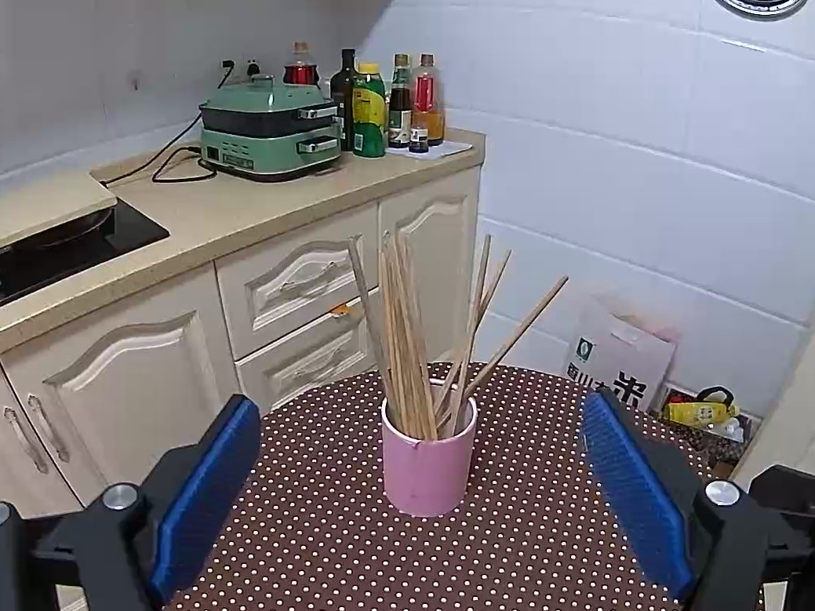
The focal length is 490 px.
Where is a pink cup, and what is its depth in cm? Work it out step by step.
Location: (424, 472)
Opposite edges: (383, 457), (471, 457)
Size in the image = 471 - 383 = 88 px
True size ≈ 7.4 cm
Depth = focal length × true size / size in the image = 490 × 7.4 / 88 = 41.2 cm
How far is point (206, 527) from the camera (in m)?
0.081
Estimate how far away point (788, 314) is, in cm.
87.3
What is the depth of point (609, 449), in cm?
10.2
